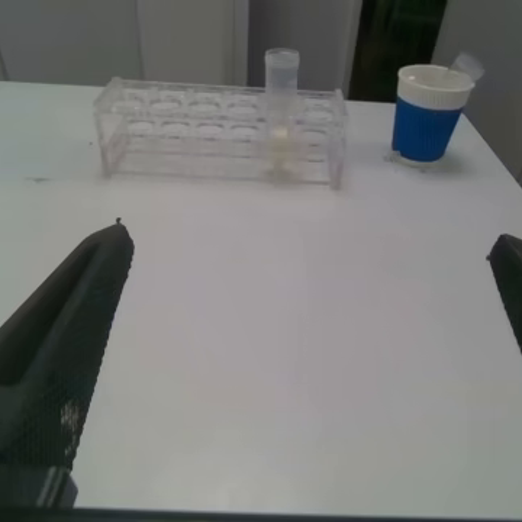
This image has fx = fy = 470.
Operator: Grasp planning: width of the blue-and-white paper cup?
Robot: 63 mm.
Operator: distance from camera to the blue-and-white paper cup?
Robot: 461 mm.
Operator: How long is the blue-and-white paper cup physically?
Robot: 102 mm.
